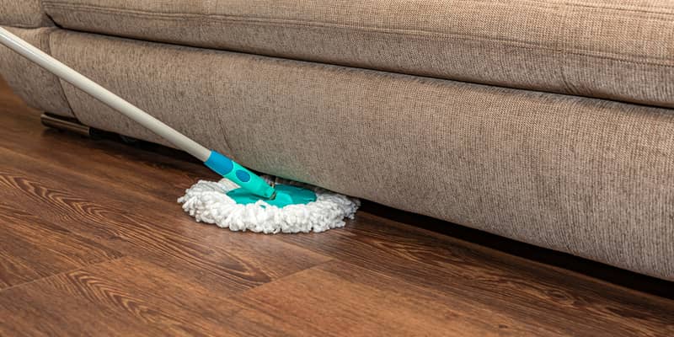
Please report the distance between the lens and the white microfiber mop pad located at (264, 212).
Around 2033 millimetres
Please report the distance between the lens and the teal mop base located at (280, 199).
Around 2098 millimetres
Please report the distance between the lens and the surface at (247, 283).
Around 1803 millimetres
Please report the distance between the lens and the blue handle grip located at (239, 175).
Around 2081 millimetres
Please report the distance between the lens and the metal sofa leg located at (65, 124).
Around 2696 millimetres
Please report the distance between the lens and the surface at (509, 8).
Around 1772 millimetres
